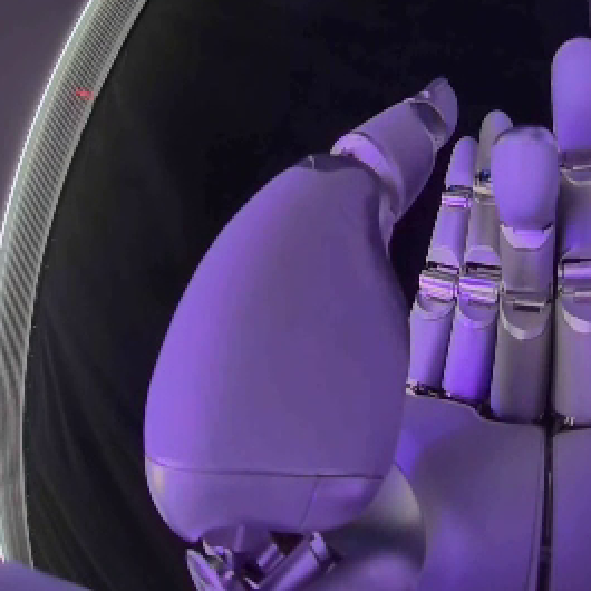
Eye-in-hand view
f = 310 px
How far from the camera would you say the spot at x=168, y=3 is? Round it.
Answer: Approximately 0.90 meters.
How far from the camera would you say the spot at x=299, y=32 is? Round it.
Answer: Approximately 0.63 meters.
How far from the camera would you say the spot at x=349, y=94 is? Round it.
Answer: Approximately 0.57 meters.
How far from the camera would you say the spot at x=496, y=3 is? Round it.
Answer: Approximately 0.41 meters.
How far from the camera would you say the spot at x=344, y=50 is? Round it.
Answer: Approximately 0.57 meters.
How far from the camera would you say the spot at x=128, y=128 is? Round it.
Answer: Approximately 0.90 meters.
